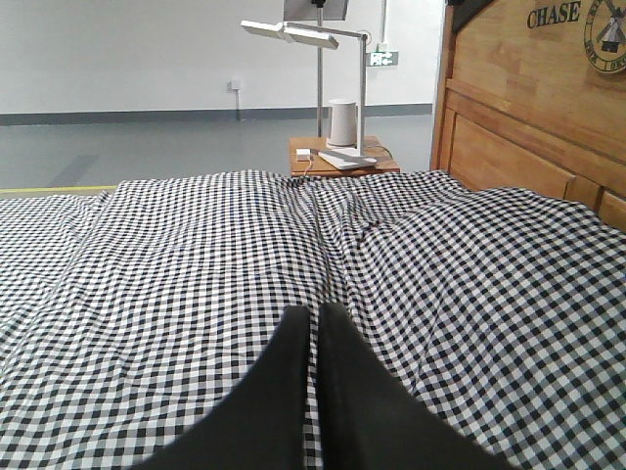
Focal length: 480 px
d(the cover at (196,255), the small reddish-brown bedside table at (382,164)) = 983 millimeters.
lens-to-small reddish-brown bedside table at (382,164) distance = 1780 millimeters.
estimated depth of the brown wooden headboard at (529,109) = 1065 millimeters.
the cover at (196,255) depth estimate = 969 millimeters.
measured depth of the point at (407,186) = 1450 millimeters.
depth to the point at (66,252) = 1149 millimeters.
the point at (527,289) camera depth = 710 millimeters.
